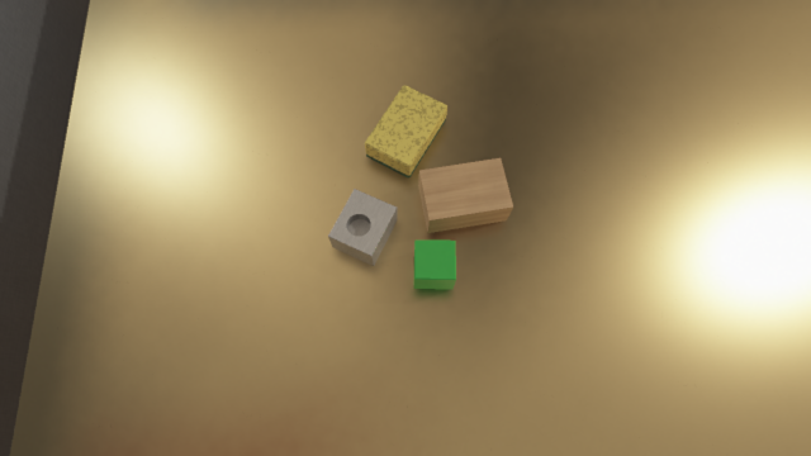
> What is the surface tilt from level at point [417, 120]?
0 deg
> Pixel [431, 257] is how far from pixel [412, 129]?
6 inches
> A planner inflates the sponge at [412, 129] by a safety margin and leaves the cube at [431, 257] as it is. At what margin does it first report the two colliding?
4 inches
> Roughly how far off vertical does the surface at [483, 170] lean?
90 deg
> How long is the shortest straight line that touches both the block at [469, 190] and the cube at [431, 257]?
1 inch
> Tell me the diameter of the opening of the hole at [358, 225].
1 inch
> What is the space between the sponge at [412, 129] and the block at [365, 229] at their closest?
2 inches
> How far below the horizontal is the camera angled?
70 deg
